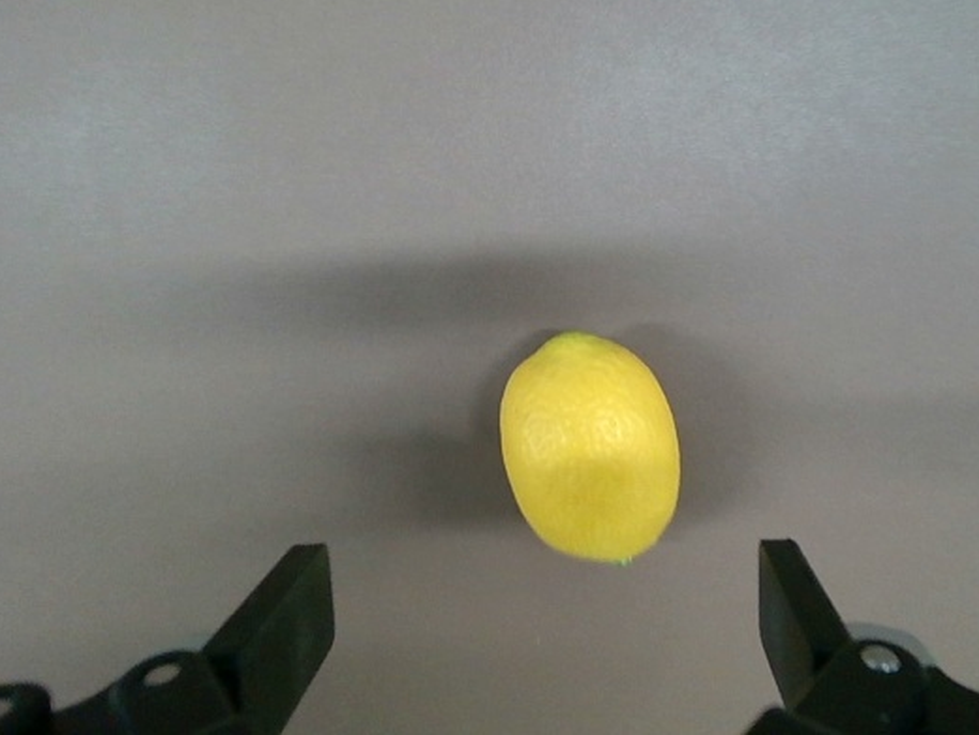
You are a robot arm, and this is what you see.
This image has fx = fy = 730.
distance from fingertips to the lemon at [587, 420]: 0.085 meters
